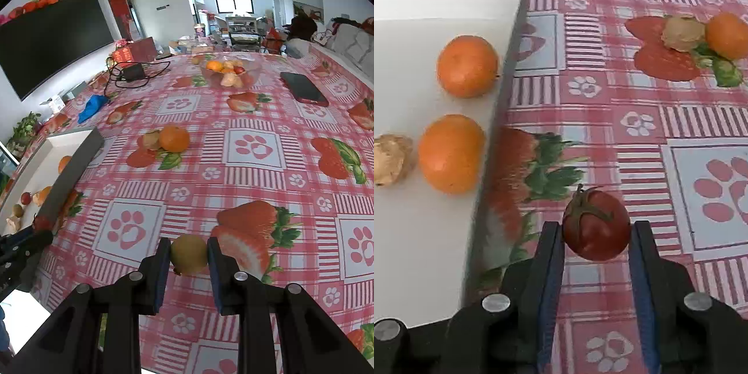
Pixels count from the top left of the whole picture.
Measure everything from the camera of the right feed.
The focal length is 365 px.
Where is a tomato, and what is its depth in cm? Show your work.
Pixel: (596, 224)
Endpoints: (585, 258), (609, 193)
Apparent size = √((609 - 585)² + (258 - 193)²) = 69 px
Actual size ≈ 2.2 cm
Distance from the camera = focal length × actual size / apparent size = 365 × 2.2 / 69 = 11.6 cm
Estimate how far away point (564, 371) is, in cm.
12.7
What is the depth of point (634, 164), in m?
0.192
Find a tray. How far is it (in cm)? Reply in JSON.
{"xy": [414, 1], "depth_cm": 23.8}
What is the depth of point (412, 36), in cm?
23.4
